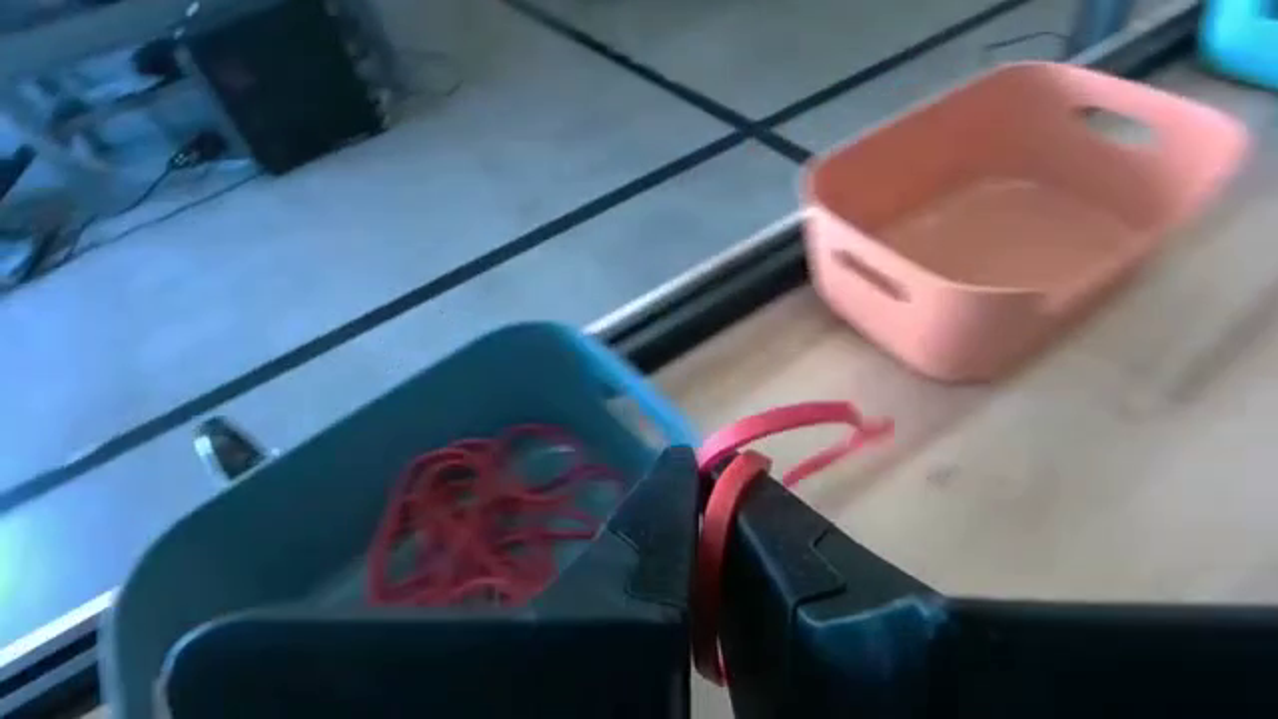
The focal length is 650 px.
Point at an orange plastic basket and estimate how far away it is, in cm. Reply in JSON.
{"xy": [991, 208], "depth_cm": 31.3}
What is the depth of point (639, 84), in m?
2.42
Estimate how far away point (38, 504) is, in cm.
144.1
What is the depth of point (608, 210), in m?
1.89
